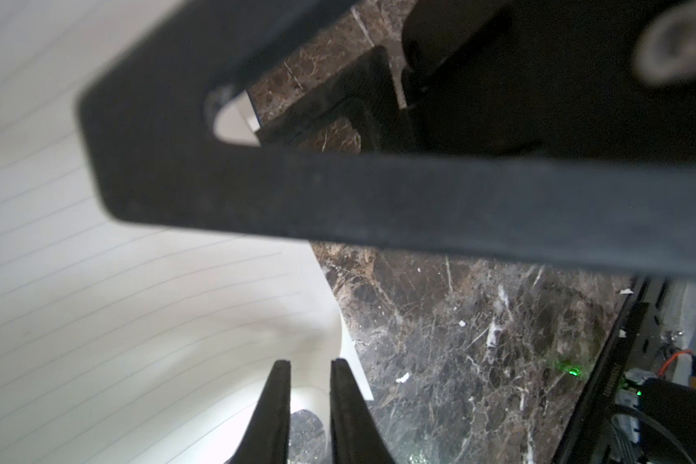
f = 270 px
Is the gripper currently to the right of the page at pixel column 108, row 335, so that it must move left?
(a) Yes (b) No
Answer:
(a)
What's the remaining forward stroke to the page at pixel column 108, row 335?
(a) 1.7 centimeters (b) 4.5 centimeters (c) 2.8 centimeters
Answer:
(a)
